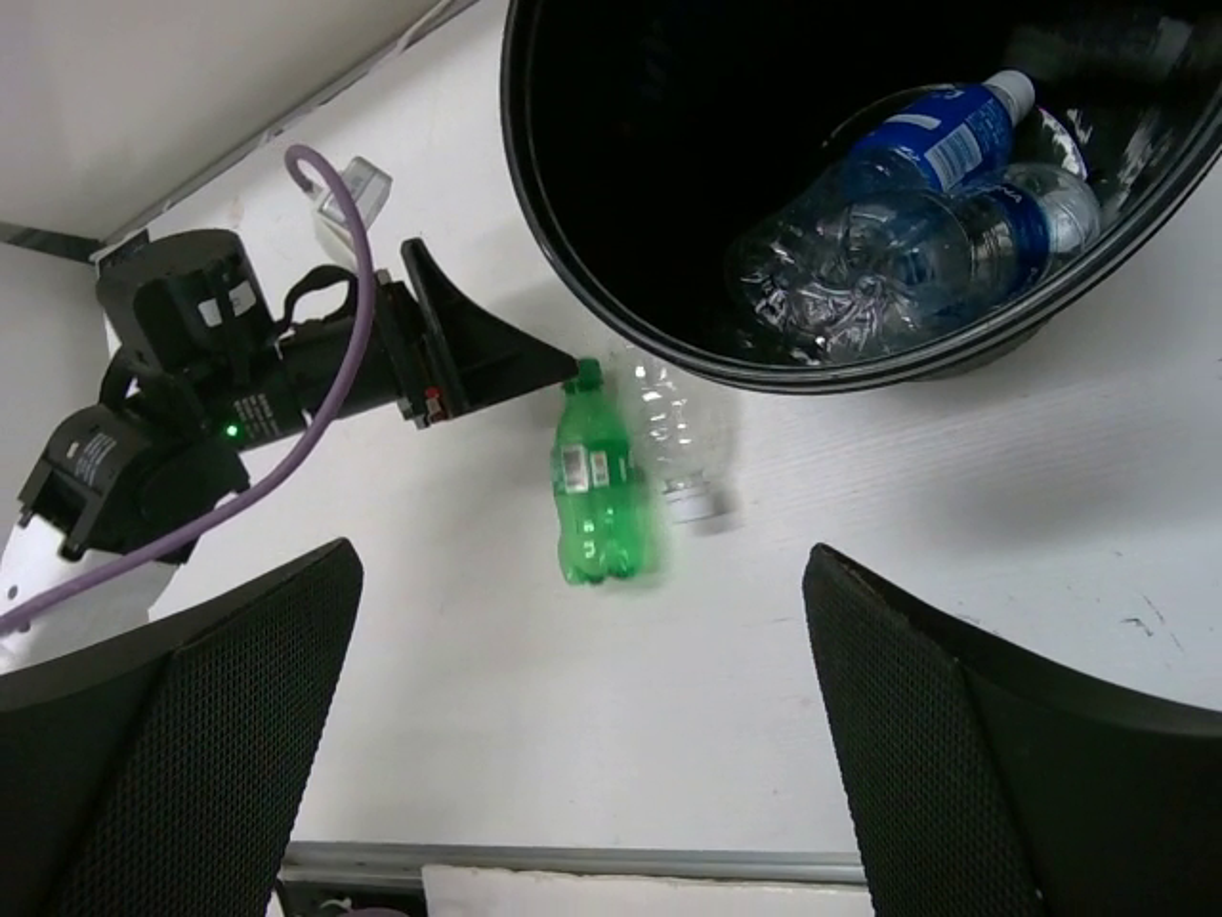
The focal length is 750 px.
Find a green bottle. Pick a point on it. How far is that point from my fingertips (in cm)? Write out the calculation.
Where the fingertips would meet: at (579, 553), depth ≈ 14.9 cm
Green bottle: at (596, 482), depth ≈ 52.3 cm
Forward = object depth - fingertip depth = 52.3 - 14.9 = 37.4 cm
Right of the fingertips ≈ -0.4 cm
Down from the fingertips ≈ -0.8 cm
Distance = sqrt(forward^2 + right^2 + down^2) = sqrt(37.4^2 + (-0.4)^2 + (-0.8)^2) = 37.4 cm
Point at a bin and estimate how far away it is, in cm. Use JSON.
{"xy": [663, 123], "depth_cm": 35.5}
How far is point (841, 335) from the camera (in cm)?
29.1
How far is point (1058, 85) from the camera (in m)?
0.403
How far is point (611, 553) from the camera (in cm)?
52.8
